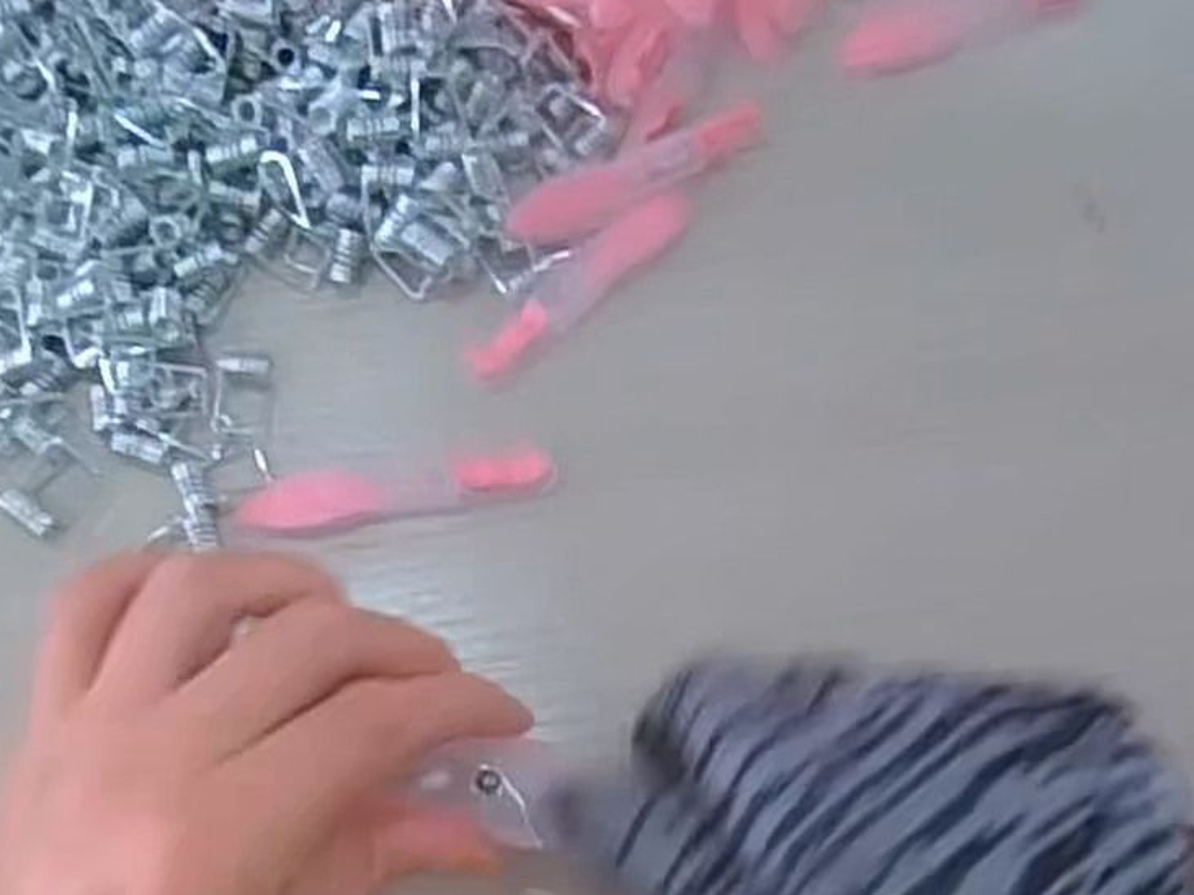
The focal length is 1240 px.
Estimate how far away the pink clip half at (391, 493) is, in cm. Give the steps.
Endpoints: (232, 512), (553, 473)
Actual span ≈ 8.1 cm
Span in pixels = √((553 − 232)² + (512 − 473)²) = 323 px
Depth = focal length × actual span / span in pixels = 1240 × 8.1 / 323 = 31.1 cm
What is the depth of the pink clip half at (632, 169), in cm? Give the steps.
Endpoints: (512, 232), (758, 123)
Actual span ≈ 7.1 cm
Span in pixels = √((758 − 512)² + (232 − 123)²) = 269 px
Depth = focal length × actual span / span in pixels = 1240 × 7.1 / 269 = 32.7 cm
